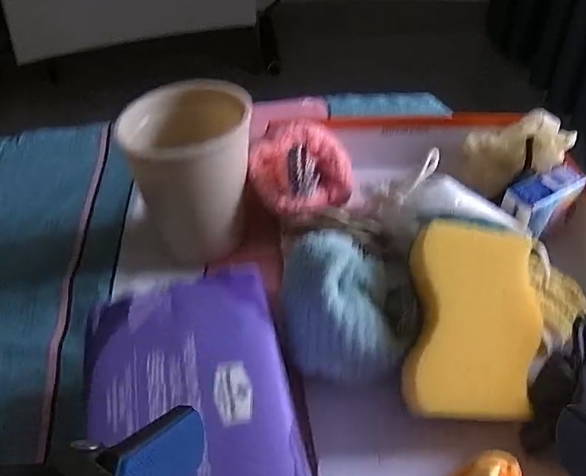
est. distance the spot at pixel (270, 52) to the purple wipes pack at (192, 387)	134.8 centimeters
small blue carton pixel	(545, 191)
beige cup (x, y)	(188, 166)
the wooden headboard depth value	not found
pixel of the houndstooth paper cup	no houndstooth paper cup in view
